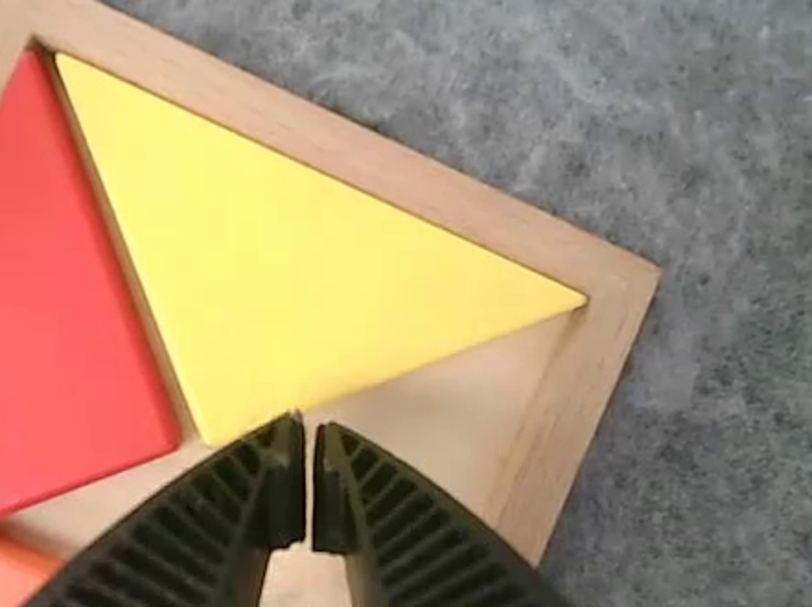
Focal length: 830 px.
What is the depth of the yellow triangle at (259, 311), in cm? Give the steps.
True size: about 4.8 cm
Edge pixels: (201, 438), (323, 175)
Apparent size = sqrt((323 - 201)^2 + (438 - 175)^2) = 290 px
Distance from the camera = focal length * true size / apparent size = 830 * 4.8 / 290 = 13.7 cm
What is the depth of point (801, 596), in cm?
15.2
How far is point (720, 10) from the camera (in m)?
0.152
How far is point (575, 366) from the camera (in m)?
0.144
